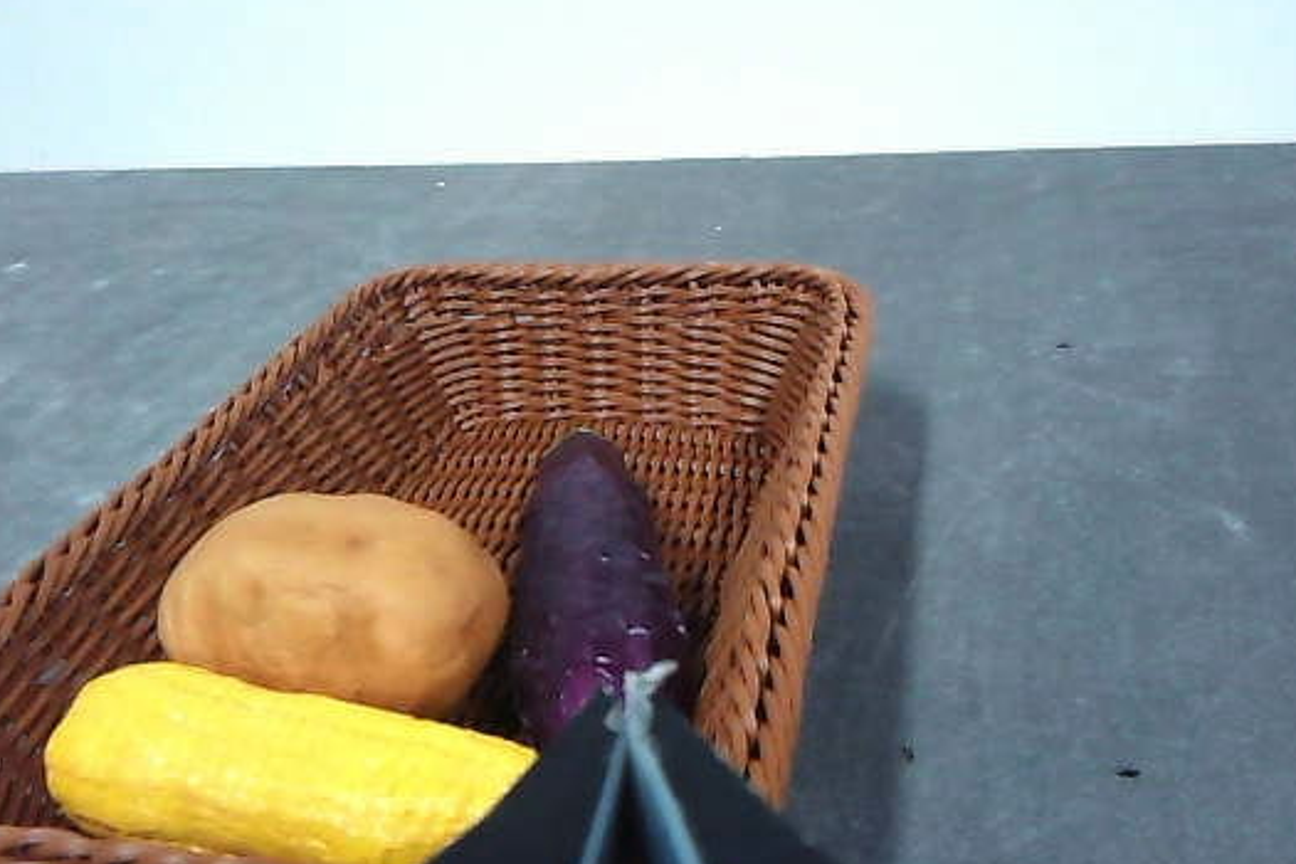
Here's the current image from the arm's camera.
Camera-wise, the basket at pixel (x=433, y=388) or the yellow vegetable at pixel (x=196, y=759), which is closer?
the yellow vegetable
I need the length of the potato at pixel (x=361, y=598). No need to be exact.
83 mm
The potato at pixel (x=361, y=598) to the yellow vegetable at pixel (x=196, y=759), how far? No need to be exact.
47 mm
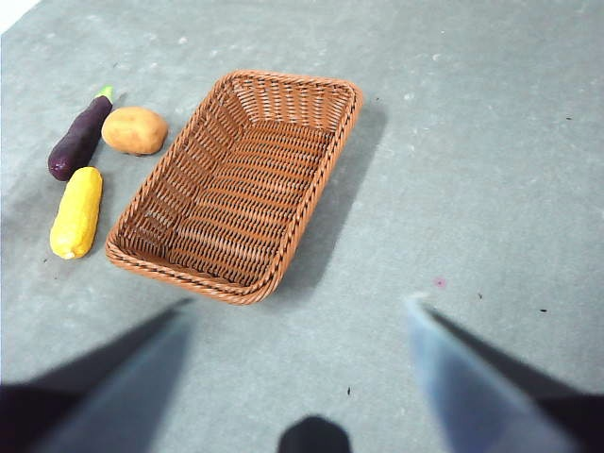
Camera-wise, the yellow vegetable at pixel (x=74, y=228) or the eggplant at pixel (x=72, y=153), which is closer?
the yellow vegetable
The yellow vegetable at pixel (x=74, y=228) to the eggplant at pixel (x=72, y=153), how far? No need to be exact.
131 mm
